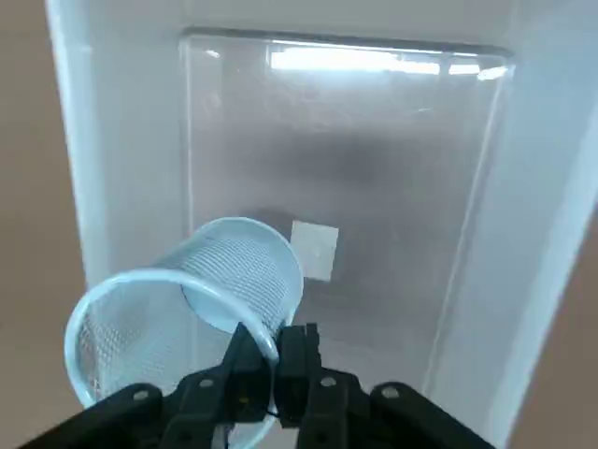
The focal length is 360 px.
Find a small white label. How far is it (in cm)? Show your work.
Position in the image: (316, 247)
Edges: (306, 279), (316, 224)
Apparent size = √((316 - 306)² + (279 - 224)²) = 56 px
True size ≈ 4.6 cm
Distance from the camera = focal length × true size / apparent size = 360 × 4.6 / 56 = 29.6 cm
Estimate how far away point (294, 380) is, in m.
0.11
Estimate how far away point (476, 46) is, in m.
0.22
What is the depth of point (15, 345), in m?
0.36
